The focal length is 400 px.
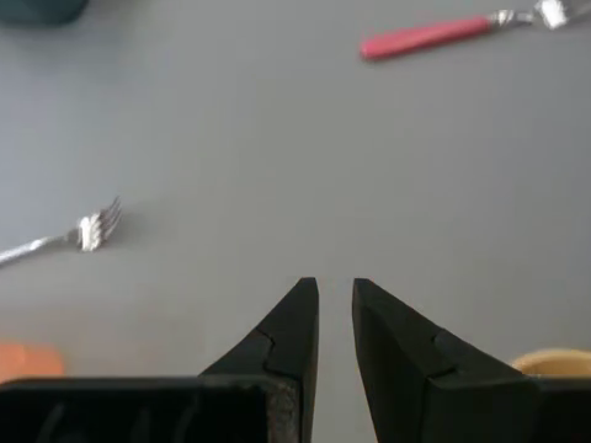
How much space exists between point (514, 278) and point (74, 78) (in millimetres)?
397

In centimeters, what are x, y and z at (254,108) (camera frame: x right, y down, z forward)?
(-3.3, -9.1, 32.2)

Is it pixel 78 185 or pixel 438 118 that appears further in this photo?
pixel 78 185

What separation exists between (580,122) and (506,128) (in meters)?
0.049

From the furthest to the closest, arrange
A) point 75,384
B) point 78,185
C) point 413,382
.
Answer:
1. point 78,185
2. point 413,382
3. point 75,384

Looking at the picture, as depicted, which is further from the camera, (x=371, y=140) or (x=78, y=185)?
(x=78, y=185)

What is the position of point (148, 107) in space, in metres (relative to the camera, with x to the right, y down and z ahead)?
(-0.125, -0.097, 0.341)

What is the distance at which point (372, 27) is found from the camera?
1.073 feet

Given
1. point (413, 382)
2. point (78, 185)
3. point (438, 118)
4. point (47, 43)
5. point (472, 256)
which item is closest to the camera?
point (413, 382)

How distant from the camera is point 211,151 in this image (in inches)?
12.48

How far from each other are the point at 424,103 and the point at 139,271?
0.808ft

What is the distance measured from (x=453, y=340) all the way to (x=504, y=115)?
0.878 ft

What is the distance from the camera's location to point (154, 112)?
13.30 inches

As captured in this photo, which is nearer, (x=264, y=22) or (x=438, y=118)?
(x=438, y=118)

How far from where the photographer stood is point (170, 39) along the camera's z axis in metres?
0.359

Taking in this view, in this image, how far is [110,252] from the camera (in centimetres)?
30.5

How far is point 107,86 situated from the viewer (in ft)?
1.165

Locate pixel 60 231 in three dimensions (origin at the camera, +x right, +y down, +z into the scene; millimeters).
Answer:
(-188, 8, 318)

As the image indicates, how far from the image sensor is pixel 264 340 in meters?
0.069

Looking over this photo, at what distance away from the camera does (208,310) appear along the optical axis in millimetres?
278

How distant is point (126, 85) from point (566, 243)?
1.195ft

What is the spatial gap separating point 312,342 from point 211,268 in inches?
8.77

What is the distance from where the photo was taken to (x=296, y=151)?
0.998ft

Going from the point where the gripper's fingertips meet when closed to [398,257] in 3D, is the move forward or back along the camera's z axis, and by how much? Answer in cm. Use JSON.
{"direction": "forward", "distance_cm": 15.8}

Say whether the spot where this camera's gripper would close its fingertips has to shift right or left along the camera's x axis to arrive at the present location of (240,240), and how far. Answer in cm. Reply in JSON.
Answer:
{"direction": "left", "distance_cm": 5.1}

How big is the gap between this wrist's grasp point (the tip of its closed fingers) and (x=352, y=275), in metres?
0.163

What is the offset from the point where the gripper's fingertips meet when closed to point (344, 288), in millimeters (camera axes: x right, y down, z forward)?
(21, 25, 158)
